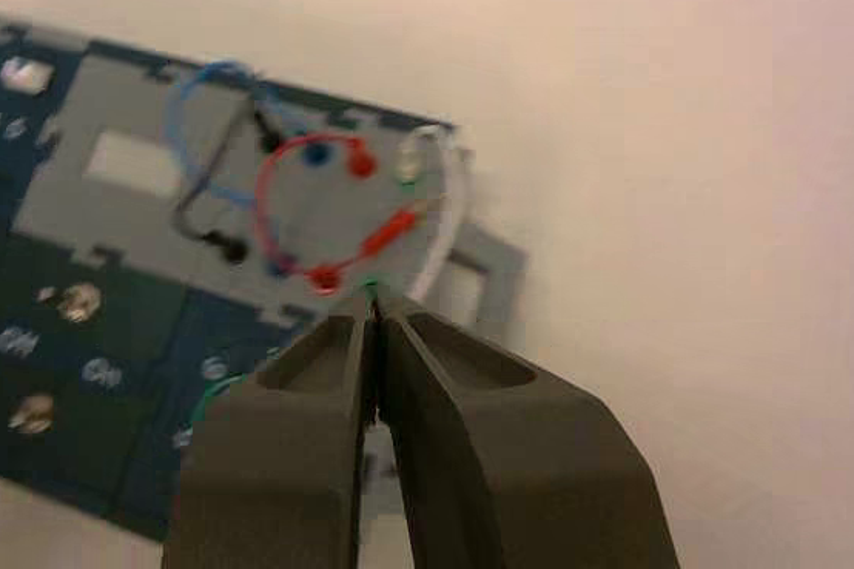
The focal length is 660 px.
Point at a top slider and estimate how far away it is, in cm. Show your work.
Position in the image: (23, 74)
Edge pixels: (0, 69), (48, 81)
Apparent span = √((48 - 0)² + (81 - 69)²) = 49 px
True span ≈ 2.4 cm
Depth = focal length · true span / apparent span = 660 · 2.4 / 49 = 32.3 cm
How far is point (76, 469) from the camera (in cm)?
29.4
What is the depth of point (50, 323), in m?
0.313
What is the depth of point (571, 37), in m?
0.408
